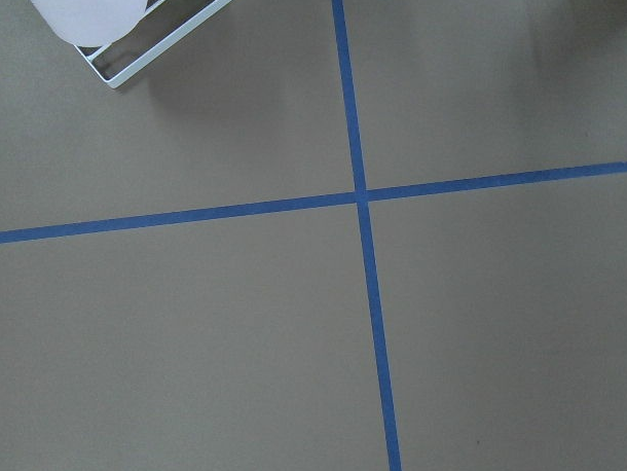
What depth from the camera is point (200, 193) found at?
1.365 ft

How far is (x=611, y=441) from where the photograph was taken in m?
0.408

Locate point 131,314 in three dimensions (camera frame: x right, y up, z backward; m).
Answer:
(-0.156, -0.067, -0.409)

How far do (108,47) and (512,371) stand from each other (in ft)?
1.477

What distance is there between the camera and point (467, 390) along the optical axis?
40.9cm

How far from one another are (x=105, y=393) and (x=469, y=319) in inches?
12.49

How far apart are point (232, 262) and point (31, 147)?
203mm

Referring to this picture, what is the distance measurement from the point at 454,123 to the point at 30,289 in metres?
0.396

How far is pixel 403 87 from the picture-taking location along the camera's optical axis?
424mm

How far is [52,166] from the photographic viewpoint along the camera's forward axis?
1.364 ft

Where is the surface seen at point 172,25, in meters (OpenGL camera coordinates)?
(-0.125, 0.186, -0.422)

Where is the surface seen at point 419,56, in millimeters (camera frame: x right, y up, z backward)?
(95, 159, -426)

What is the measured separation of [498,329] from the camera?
413 millimetres

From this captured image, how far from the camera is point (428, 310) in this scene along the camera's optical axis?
0.413 metres

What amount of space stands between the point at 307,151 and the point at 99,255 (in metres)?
0.201

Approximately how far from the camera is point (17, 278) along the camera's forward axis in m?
0.409

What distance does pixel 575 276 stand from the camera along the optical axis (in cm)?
41.6

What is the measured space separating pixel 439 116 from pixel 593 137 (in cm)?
13.8
